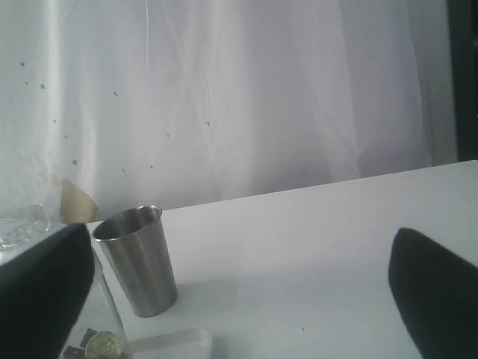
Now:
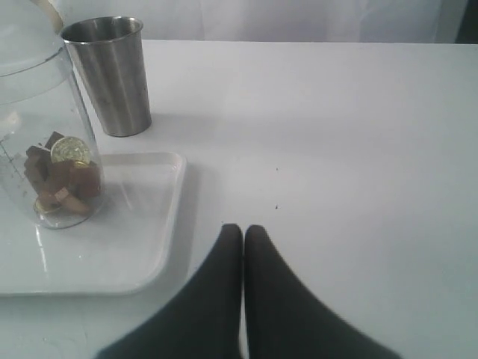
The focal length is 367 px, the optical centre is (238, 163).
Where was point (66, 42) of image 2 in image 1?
[98, 241]
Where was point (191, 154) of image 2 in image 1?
[217, 324]
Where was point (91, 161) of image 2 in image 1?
[122, 353]
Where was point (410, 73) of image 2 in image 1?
[413, 203]
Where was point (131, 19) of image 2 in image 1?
[152, 207]
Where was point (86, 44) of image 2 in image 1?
[115, 240]
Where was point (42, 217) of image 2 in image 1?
out of view
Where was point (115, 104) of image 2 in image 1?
[142, 285]
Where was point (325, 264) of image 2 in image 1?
out of view
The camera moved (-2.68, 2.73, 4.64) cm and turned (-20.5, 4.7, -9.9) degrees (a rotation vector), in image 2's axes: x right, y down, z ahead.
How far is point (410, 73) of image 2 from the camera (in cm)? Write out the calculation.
Same point in image 1: (413, 203)
Lens distortion: small
With the camera's turn undone = (413, 203) rotated by (20.5, -4.7, 9.9) degrees = (381, 98)
Parallax in x = 381 - 410 = -29 px
Pixels from centre = 381 - 238 = 143 px
Depth = (focal length * move right - pixels from centre * move ahead) / parallax = (367 * (-2.68) - 143 * 4.64) / (-29) = (-983.56 - 663.52) / (-29) = -1647.08 / (-29) = 56.8 cm
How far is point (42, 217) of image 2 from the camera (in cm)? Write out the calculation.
Same point in image 1: out of view, so can't triangulate
Estimated depth ≈ 33.3 cm
